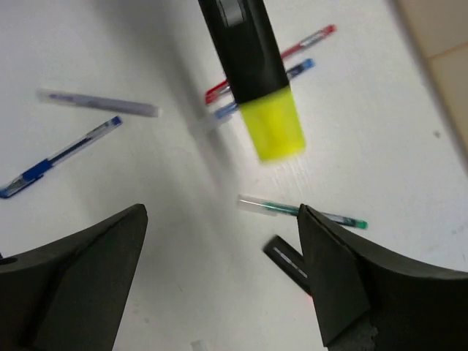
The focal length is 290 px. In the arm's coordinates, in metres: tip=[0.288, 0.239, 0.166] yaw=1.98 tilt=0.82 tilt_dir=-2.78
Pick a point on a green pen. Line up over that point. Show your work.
Green pen: pixel (251, 204)
Where the gripper would land: (220, 185)
Gap right in the picture: about 0.034 m
Gap up in the picture: about -0.020 m
Picture right, in the arm's axes = (cos(yaw), sin(yaw)) = (cos(1.98), sin(1.98)) = (-0.398, 0.917)
Picture up, in the arm's axes = (-sin(yaw), cos(yaw)) = (-0.917, -0.398)
Move = gap right * picture right + gap up * picture up = 0.034 * (-0.398, 0.917) + (-0.020) * (-0.917, -0.398) = (0.005, 0.039) m
New position = tip + move = (0.288, 0.239) + (0.005, 0.039) = (0.293, 0.278) m
Distance to move = sqrt(0.005^2 + 0.039^2) = 0.039 m
Lined up to begin with (within 0.02 m)? 0.039 >= 0.02, so no
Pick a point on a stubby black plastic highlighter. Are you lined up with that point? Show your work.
Stubby black plastic highlighter: pixel (239, 27)
Where the gripper would land: (220, 185)
Gap right in the picture: about 0.007 m
Gap up in the picture: about 0.086 m
Picture right, in the arm's axes = (cos(yaw), sin(yaw)) = (cos(1.98), sin(1.98)) = (-0.398, 0.917)
Picture up, in the arm's axes = (-sin(yaw), cos(yaw)) = (-0.917, -0.398)
Move = gap right * picture right + gap up * picture up = 0.007 * (-0.398, 0.917) + 0.086 * (-0.917, -0.398) = (-0.082, -0.028) m
New position = tip + move = (0.288, 0.239) + (-0.082, -0.028) = (0.206, 0.211) m
Distance to move = sqrt((-0.082)^2 + (-0.028)^2) = 0.087 m
Lined up (within 0.02 m)? 0.087 >= 0.02, so no
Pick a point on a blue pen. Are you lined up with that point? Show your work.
Blue pen: pixel (34, 173)
Where the gripper would land: (220, 185)
Gap right in the picture: about -0.188 m
Gap up in the picture: about 0.011 m
Picture right, in the arm's axes = (cos(yaw), sin(yaw)) = (cos(1.98), sin(1.98)) = (-0.398, 0.917)
Picture up, in the arm's axes = (-sin(yaw), cos(yaw)) = (-0.917, -0.398)
Move = gap right * picture right + gap up * picture up = -0.188 * (-0.398, 0.917) + 0.011 * (-0.917, -0.398) = (0.065, -0.177) m
New position = tip + move = (0.288, 0.239) + (0.065, -0.177) = (0.353, 0.062) m
Distance to move = sqrt(0.065^2 + (-0.177)^2) = 0.189 m
Lined up (within 0.02 m)? 0.189 >= 0.02, so no
